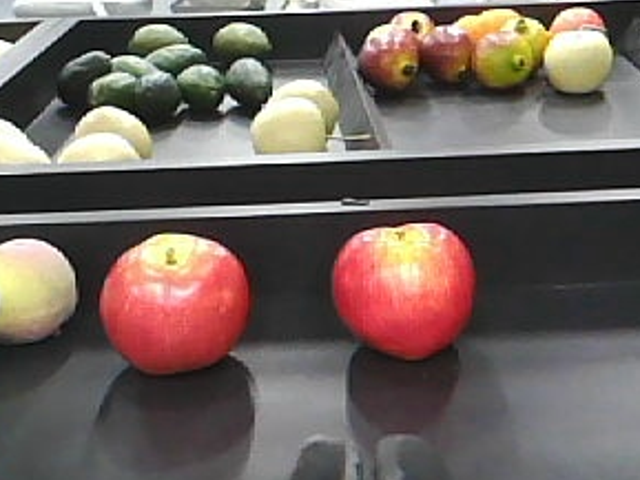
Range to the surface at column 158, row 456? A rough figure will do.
The surface at column 158, row 456 has a depth from the camera of 66 cm.
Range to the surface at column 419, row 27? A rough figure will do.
The surface at column 419, row 27 has a depth from the camera of 152 cm.
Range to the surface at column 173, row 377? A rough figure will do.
The surface at column 173, row 377 has a depth from the camera of 75 cm.
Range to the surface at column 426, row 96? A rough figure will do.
The surface at column 426, row 96 has a depth from the camera of 140 cm.
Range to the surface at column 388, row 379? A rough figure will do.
The surface at column 388, row 379 has a depth from the camera of 73 cm.
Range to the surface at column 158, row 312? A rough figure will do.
The surface at column 158, row 312 has a depth from the camera of 71 cm.
